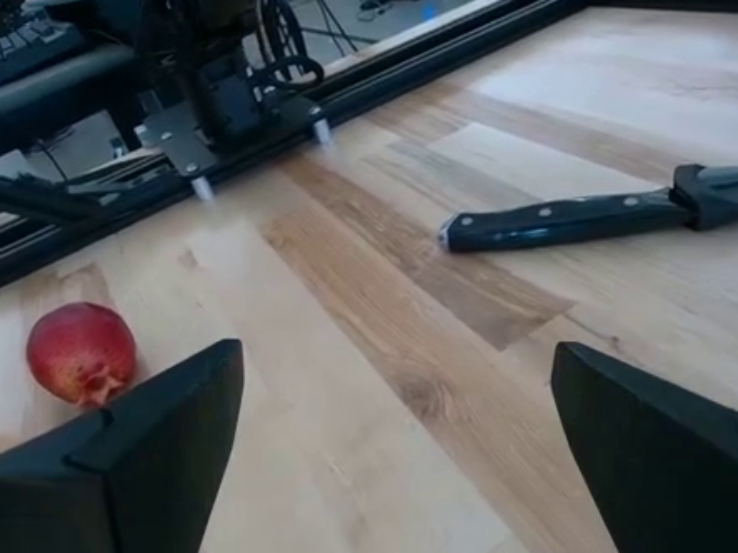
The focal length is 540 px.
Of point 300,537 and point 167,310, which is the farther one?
point 167,310

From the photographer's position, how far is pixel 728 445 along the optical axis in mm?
67

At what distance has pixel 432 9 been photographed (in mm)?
4099

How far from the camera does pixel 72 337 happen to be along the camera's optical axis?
9.37 inches

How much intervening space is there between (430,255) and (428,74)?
26.8 cm

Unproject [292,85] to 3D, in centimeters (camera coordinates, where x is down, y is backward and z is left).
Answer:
(-16.4, -46.6, 6.6)

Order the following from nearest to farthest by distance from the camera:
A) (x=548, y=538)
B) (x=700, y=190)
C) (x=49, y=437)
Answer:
(x=49, y=437), (x=548, y=538), (x=700, y=190)

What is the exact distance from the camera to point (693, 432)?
0.234 ft

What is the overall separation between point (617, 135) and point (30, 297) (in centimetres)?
38.9

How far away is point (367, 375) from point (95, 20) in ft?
2.36

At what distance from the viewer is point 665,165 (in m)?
0.29

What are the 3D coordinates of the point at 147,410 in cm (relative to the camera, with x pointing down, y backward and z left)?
(1.8, -7.3, 3.0)

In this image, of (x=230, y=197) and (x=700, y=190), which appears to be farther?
(x=230, y=197)

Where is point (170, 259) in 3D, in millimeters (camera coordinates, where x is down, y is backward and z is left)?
(-11, -350, 129)

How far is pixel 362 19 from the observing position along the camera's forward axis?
4433 millimetres

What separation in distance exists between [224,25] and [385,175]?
163mm

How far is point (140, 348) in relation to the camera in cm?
28.1

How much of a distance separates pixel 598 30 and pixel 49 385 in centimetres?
49.0

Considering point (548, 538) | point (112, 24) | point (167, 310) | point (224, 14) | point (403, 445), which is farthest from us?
point (112, 24)

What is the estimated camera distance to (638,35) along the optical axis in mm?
443

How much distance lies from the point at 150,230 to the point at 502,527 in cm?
32.1

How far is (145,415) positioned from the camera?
0.236 feet

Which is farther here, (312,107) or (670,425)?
(312,107)
